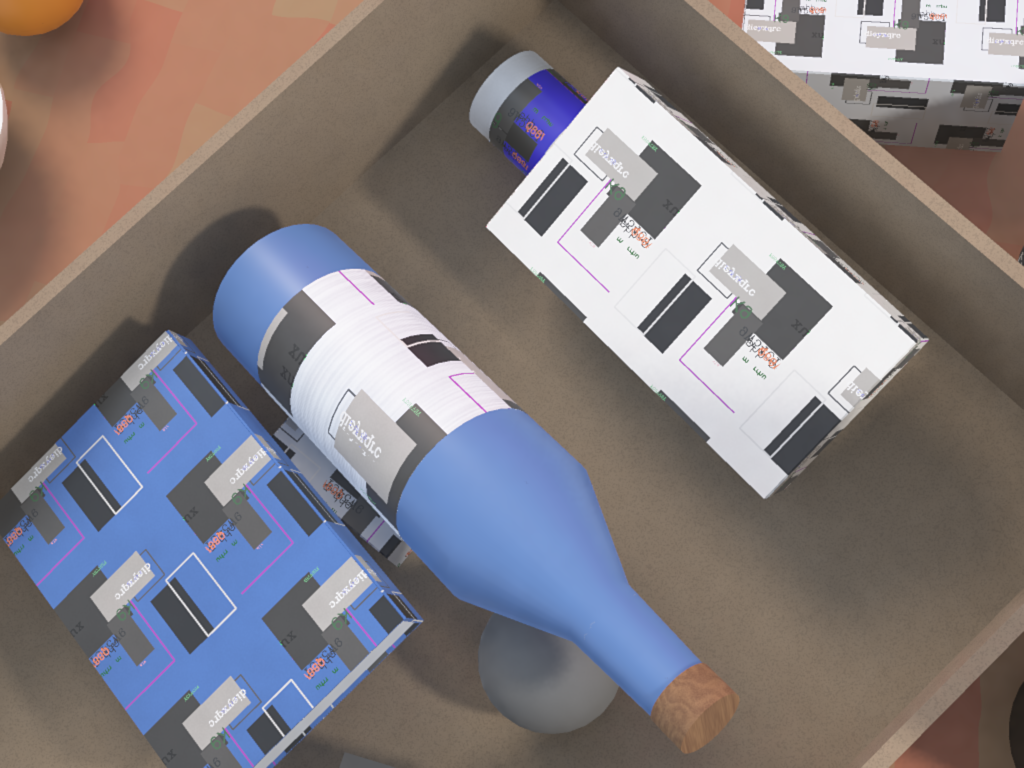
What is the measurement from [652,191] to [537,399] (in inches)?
5.19

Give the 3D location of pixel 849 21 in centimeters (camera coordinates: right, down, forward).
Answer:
(16.0, -17.2, 71.0)

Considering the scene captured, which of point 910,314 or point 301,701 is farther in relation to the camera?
point 910,314

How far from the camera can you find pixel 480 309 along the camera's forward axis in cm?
77.0

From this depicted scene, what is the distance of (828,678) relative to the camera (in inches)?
27.44

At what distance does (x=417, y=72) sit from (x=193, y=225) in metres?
0.142

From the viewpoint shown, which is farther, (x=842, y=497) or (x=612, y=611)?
(x=842, y=497)

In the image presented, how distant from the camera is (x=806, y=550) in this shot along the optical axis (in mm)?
715

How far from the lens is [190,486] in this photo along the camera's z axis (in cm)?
68.4

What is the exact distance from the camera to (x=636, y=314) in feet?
2.239

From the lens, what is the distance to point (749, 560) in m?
0.717

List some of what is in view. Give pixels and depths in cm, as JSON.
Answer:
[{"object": "ball", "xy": [540, 678], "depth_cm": 65.1}, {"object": "box", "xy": [704, 283], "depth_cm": 67.0}]

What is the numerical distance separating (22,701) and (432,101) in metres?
0.373

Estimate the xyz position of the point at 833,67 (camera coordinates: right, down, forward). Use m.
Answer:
(0.152, -0.149, 0.705)

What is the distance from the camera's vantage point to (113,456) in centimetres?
70.0

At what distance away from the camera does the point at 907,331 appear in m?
0.637

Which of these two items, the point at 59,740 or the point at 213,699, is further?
the point at 59,740

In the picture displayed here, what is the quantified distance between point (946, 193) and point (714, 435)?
196 millimetres
